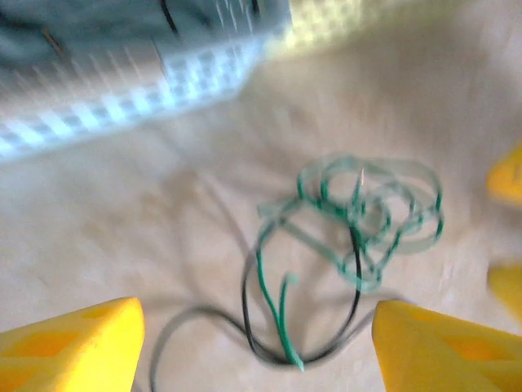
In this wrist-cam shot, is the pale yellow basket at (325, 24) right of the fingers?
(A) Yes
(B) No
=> (A) Yes
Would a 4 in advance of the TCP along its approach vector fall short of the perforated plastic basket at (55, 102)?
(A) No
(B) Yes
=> (A) No
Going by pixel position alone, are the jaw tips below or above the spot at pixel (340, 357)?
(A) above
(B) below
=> (A) above
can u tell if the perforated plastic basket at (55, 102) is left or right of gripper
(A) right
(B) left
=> (B) left
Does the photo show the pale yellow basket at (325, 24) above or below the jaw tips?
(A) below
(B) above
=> (B) above
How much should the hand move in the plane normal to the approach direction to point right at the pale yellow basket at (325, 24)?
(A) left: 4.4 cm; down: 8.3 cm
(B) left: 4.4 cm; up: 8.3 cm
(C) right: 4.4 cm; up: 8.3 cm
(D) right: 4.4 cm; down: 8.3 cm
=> (C) right: 4.4 cm; up: 8.3 cm
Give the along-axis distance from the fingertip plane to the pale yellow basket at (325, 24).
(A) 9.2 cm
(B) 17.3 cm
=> (B) 17.3 cm
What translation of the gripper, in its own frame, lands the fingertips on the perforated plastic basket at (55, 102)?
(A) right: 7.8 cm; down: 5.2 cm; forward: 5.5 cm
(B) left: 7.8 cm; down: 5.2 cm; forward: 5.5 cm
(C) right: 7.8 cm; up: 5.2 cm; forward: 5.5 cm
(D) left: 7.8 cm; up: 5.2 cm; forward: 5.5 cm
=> (D) left: 7.8 cm; up: 5.2 cm; forward: 5.5 cm
